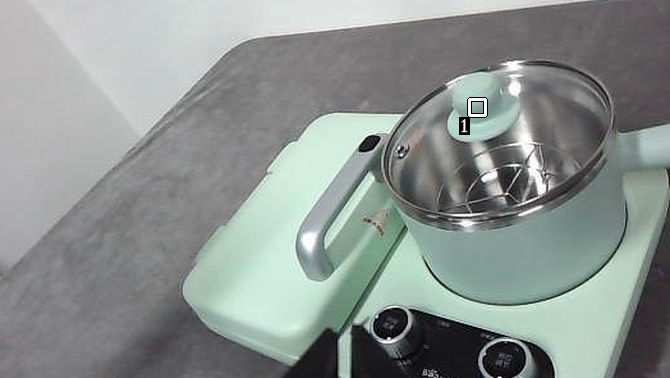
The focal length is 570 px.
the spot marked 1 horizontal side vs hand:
Right.
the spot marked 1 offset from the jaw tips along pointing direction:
26.2cm.
